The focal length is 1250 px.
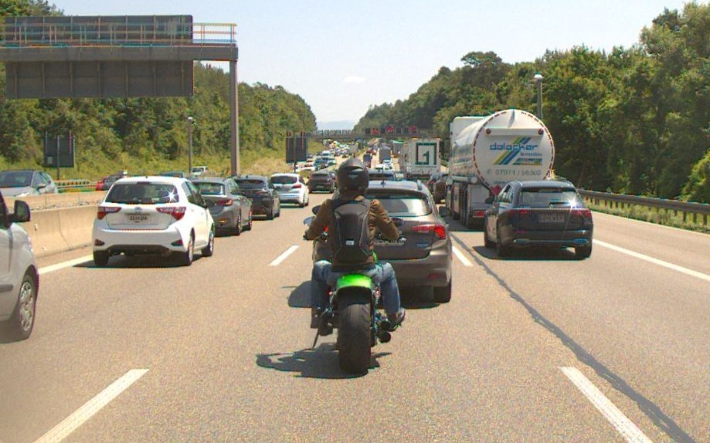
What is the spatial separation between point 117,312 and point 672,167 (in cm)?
6697

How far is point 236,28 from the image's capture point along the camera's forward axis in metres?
64.0

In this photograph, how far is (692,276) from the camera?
19731mm

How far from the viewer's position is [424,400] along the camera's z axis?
8.72m

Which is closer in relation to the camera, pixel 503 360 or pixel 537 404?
pixel 537 404

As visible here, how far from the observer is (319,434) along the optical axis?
754 cm

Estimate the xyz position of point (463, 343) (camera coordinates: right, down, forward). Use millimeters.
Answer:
(1018, 1086, 11696)

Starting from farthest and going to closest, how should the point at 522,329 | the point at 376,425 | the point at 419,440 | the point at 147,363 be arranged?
the point at 522,329
the point at 147,363
the point at 376,425
the point at 419,440

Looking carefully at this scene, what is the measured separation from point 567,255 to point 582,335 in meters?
12.9

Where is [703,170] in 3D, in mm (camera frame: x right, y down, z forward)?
(18782, -2574, 66182)

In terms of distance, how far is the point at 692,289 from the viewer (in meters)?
17.7

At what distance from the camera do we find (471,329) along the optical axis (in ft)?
42.1

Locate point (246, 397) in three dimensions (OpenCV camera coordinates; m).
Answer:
(-0.76, 1.18, 8.89)

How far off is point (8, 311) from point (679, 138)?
69731 millimetres

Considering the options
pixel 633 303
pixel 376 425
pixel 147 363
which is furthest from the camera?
pixel 633 303

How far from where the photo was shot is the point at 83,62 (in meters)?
65.0

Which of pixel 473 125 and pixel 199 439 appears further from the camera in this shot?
pixel 473 125

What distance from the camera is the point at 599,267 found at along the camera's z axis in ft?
71.5

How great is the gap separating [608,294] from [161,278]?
264 inches

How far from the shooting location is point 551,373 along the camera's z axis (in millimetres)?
9971

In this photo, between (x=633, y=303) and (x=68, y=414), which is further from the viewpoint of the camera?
(x=633, y=303)

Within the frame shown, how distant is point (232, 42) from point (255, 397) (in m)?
56.2

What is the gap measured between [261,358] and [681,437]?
14.2ft
